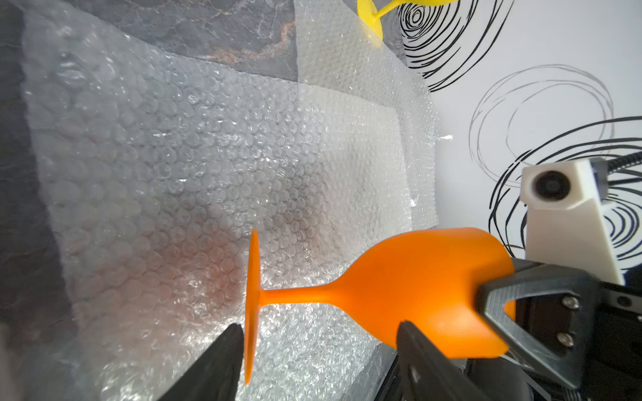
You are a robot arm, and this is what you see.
The straight-line distance between the gripper tips and the bubble wrap tube at (186, 152) is 12cm.
